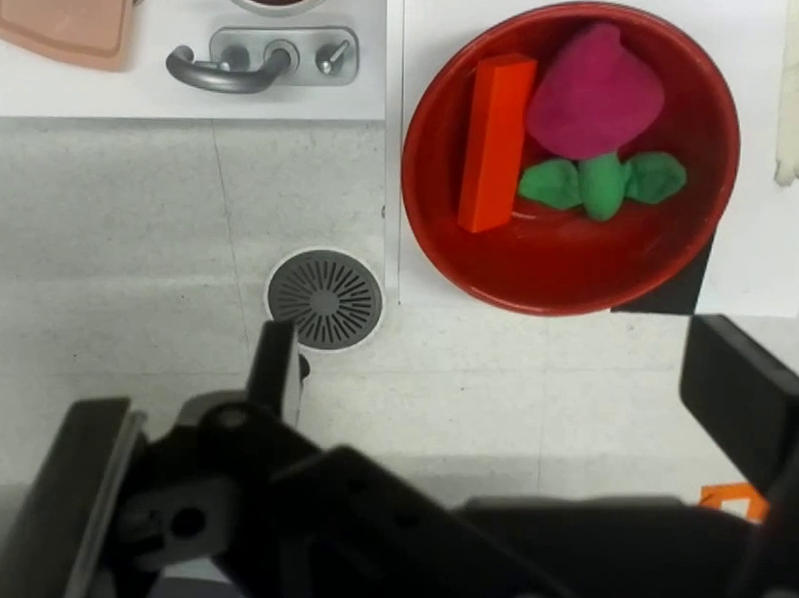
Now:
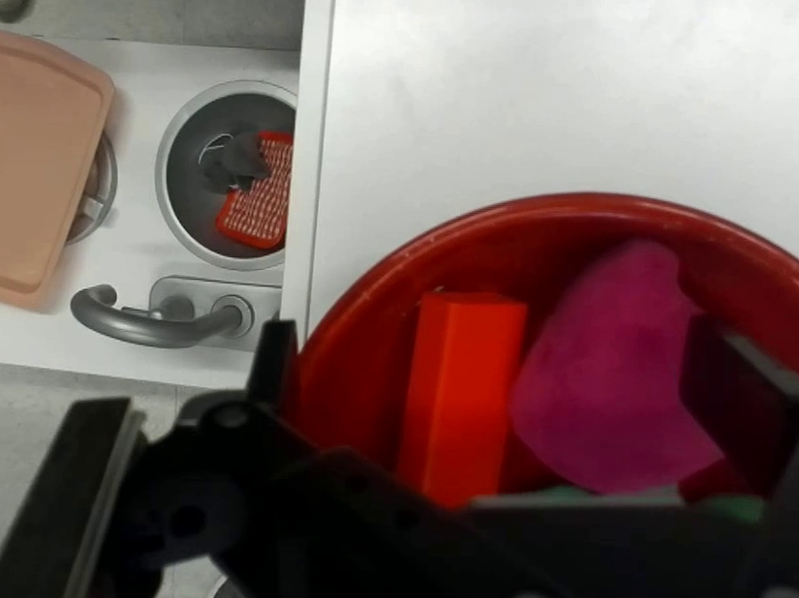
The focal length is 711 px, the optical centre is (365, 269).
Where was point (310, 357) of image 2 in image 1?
[421, 107]
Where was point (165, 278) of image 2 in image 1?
[219, 30]
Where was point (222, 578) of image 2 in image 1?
[278, 263]
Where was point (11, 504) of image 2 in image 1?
[90, 231]
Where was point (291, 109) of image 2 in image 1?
out of view
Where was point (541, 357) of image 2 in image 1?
[545, 93]
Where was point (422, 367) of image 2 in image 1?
[479, 105]
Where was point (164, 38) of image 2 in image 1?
out of view
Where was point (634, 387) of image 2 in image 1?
[595, 105]
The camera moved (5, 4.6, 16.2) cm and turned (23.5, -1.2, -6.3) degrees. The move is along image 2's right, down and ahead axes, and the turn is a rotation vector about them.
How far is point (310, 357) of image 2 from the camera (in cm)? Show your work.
Match in image 1: (421, 107)
Lens distortion: small
Without the rotation = (421, 107) rotated by (-23.5, 1.2, 6.3) degrees = (437, 410)
Disparity in x = 437 - 310 = 127 px
Pixels from centre = 437 - 365 = 72 px
Depth = (focal length · move right - pixels from centre · move ahead) / disparity = (711 · 5 - 72 · 16.2) / 127 = (3555 - 1166.4) / 127 = 2388.6 / 127 = 18.8 cm
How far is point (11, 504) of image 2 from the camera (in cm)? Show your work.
Match in image 1: (90, 231)
Lens distortion: small
Without the rotation = (90, 231) rotated by (-23.5, 1.2, 6.3) degrees = (82, 500)
Disparity in x = 82 - 11 = 71 px
Pixels from centre = 82 - 365 = -283 px
Depth = (focal length · move right - pixels from centre · move ahead) / disparity = (711 · 5 - (-283) · 16.2) / 71 = (3555 - (-4584.6)) / 71 = 8139.6 / 71 = 114.6 cm
